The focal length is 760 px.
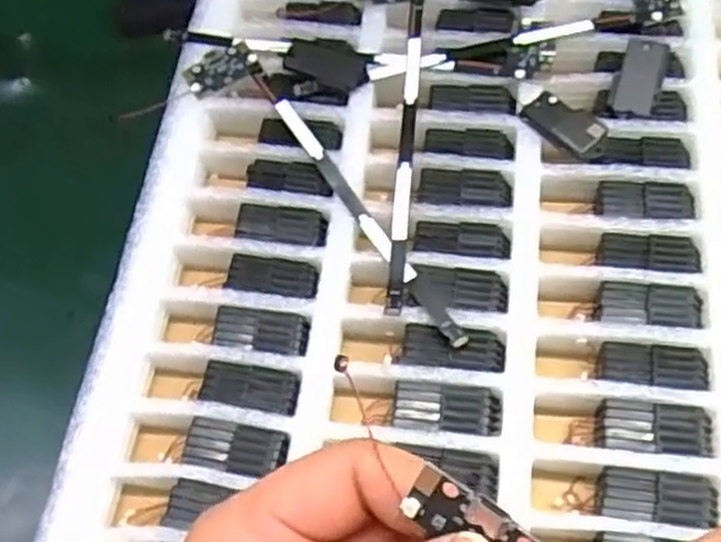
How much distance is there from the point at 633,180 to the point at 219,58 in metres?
0.204

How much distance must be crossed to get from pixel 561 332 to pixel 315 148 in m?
0.134

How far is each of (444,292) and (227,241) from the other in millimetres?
97

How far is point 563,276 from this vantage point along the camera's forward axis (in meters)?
0.315

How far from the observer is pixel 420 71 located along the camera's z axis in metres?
0.364

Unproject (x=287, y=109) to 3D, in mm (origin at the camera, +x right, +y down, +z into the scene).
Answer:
(-34, -76, 357)

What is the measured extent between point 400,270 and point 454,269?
2.3 centimetres

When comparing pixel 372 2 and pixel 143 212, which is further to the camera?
pixel 372 2

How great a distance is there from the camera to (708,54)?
354mm

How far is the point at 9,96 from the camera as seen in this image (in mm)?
490

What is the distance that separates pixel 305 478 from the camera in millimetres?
196

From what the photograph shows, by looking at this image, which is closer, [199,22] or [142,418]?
[142,418]

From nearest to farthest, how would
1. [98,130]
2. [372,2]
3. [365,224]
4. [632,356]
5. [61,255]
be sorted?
1. [632,356]
2. [365,224]
3. [372,2]
4. [61,255]
5. [98,130]

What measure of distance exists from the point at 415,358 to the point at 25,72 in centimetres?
35.5

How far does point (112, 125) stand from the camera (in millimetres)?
519

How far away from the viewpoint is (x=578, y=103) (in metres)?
0.361

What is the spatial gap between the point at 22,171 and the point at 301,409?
0.912 feet

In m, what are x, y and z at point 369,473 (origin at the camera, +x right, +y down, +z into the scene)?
(0.002, 0.050, 0.190)

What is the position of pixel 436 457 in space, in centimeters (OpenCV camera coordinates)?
(2.8, 6.9, 28.1)

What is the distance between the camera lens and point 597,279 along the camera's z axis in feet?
1.027

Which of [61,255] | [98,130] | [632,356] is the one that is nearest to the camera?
[632,356]

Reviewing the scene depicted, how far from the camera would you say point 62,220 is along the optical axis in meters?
0.470

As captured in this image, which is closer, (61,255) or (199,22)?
(199,22)
